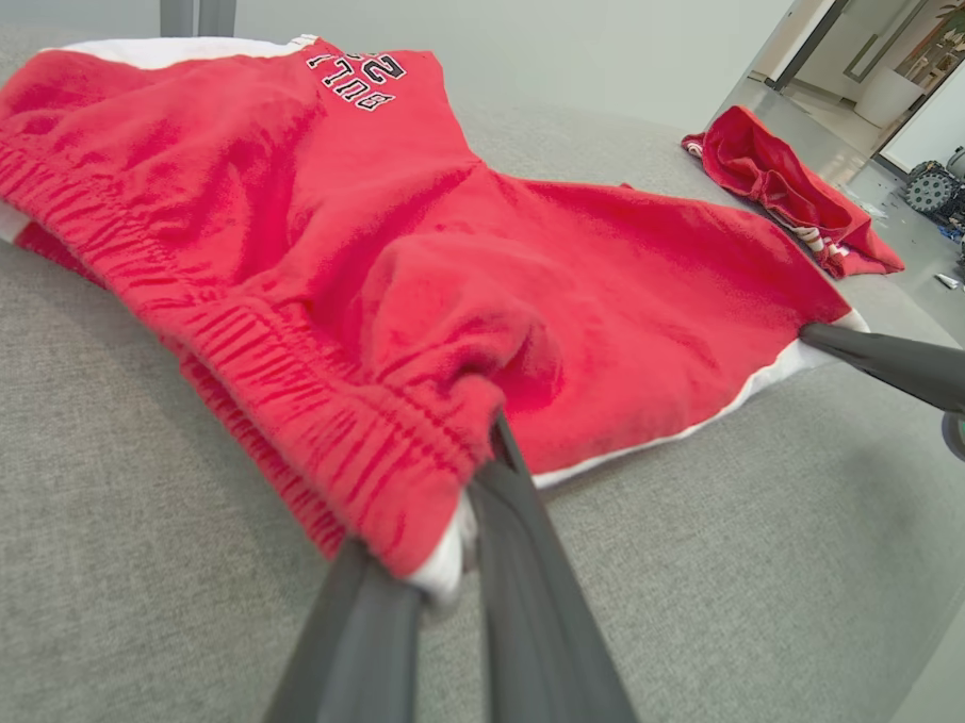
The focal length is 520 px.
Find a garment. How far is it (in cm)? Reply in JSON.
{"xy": [754, 166], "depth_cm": 44.2}
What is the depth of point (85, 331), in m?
0.152
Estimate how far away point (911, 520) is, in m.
0.264
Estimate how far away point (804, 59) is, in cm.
359.3
